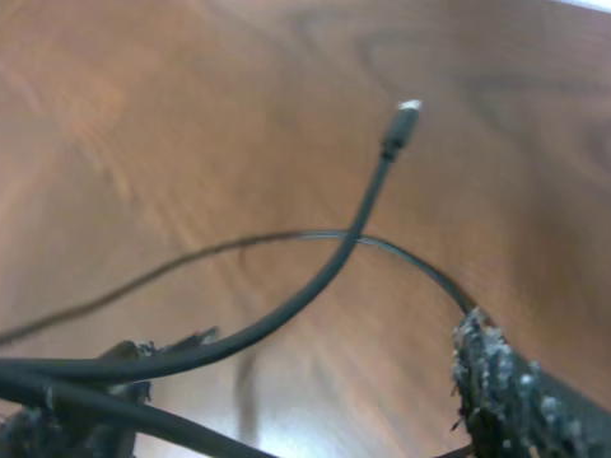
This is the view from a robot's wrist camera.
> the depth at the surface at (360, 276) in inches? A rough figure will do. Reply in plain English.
The estimated depth of the surface at (360, 276) from the camera is 12 in.
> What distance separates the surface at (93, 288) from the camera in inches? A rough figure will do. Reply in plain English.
The surface at (93, 288) sits 15 in from the camera.
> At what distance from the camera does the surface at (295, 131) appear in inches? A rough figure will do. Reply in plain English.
The distance from the camera to the surface at (295, 131) comes out to 14 in.
